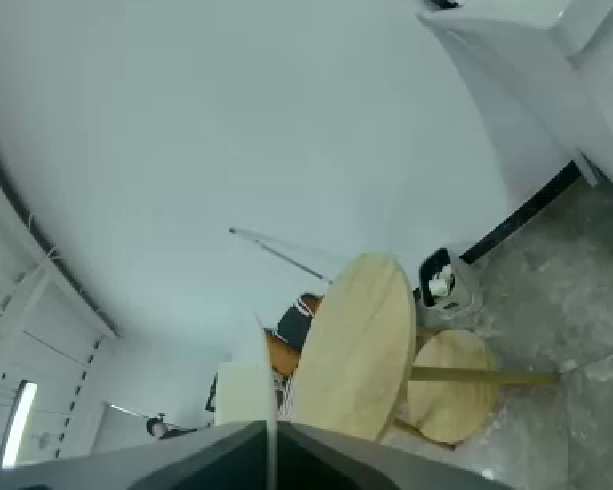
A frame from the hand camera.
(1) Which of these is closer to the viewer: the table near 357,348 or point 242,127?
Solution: The table near 357,348.
